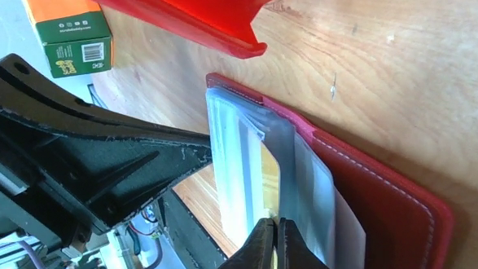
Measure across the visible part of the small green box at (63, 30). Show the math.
True size ≈ 6.8 cm
Endpoints: (39, 40), (102, 15)
Size in pixels = √((102 − 39)² + (40 − 15)²) = 68 px
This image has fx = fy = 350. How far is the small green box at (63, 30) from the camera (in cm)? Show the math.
Depth = focal length × true size ÷ size in pixels = 350 × 6.8 ÷ 68 = 35.0 cm
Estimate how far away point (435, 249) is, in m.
0.106
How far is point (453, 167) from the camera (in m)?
0.094
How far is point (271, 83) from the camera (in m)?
0.153
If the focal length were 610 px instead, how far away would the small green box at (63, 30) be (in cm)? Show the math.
Depth = focal length × true size ÷ size in pixels = 610 × 6.8 ÷ 68 = 61.0 cm
